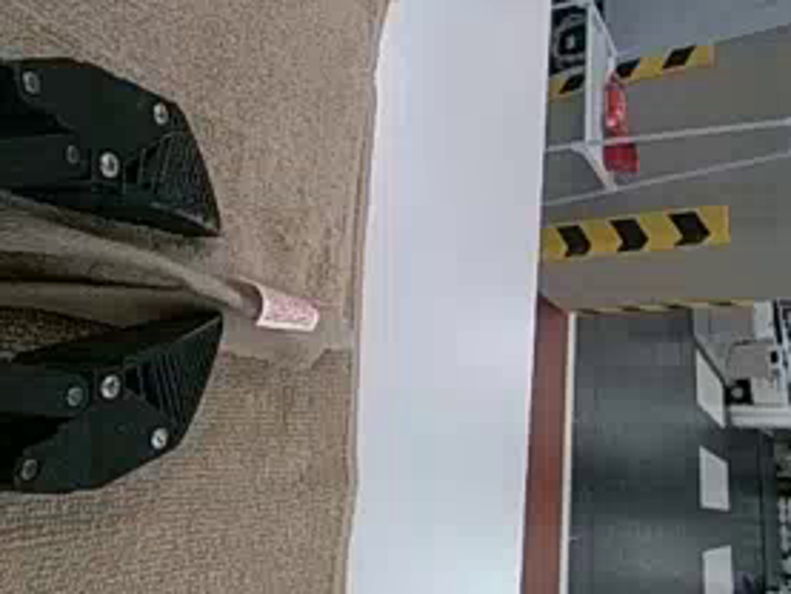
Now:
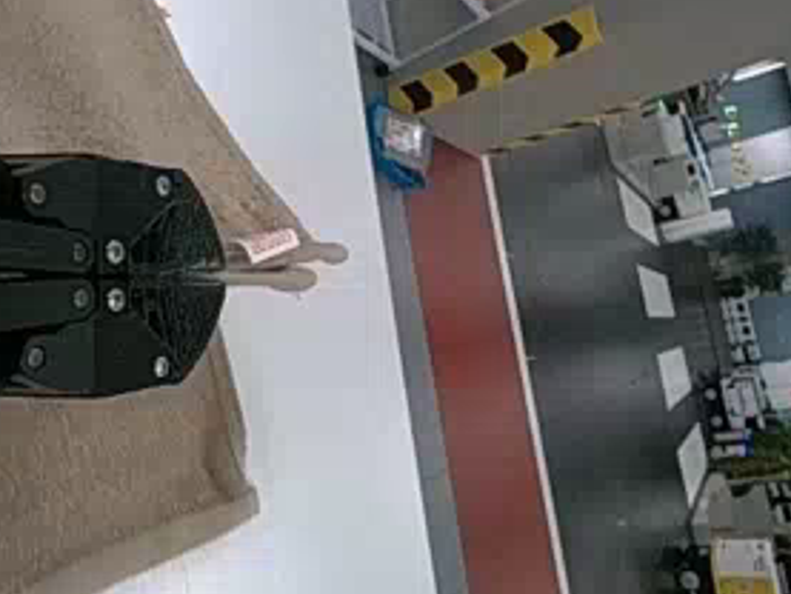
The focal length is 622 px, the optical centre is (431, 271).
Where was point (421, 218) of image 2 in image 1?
hidden
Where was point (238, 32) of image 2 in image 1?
[433, 337]
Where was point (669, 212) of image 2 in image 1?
[742, 395]
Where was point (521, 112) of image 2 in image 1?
[624, 285]
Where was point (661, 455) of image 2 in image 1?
out of view
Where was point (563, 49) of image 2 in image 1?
[687, 240]
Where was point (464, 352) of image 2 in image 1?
hidden
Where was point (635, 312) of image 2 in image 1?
[689, 499]
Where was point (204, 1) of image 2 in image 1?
[407, 304]
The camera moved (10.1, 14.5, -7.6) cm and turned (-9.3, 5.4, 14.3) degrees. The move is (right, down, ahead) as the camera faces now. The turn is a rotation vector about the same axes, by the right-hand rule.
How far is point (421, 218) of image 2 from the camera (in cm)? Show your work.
Match in image 1: hidden, so can't triangulate
Depth ≈ 246.7 cm
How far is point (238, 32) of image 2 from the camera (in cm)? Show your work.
Match in image 1: (433, 337)
Lens distortion: small
Corrected for the turn = (433, 337) rotated by (9.3, -5.4, -14.3) degrees = (379, 242)
Parallax in y = 242 - 32 = 210 px
Pixels from centre = 242 - 271 = -29 px
Depth = (focal length · move down - pixels from centre · move ahead) / parallax = (622 · 14.5 - (-29) · (-7.6)) / 210 = (9019 - 220.4) / 210 = 8798.6 / 210 = 41.9 cm
